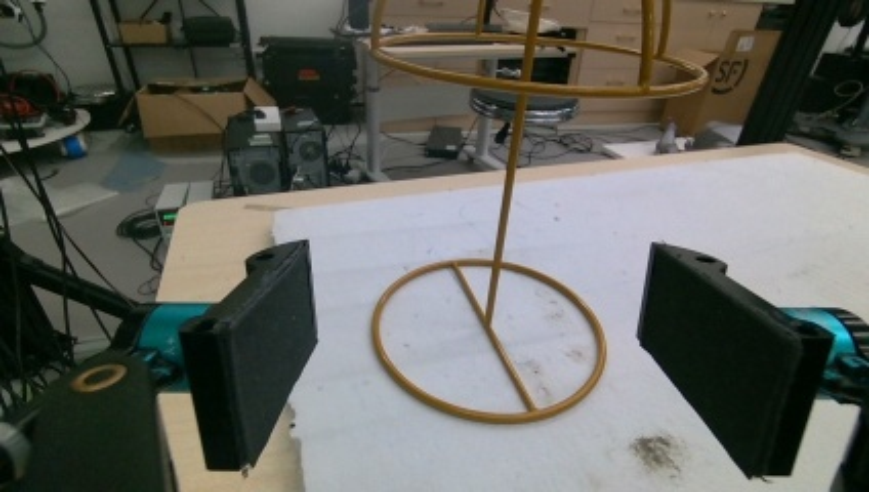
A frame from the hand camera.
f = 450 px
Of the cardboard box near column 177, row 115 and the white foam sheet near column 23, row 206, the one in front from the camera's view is the white foam sheet.
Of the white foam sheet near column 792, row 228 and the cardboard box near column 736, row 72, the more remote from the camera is the cardboard box.
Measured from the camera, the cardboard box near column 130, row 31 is 246.6 cm away.
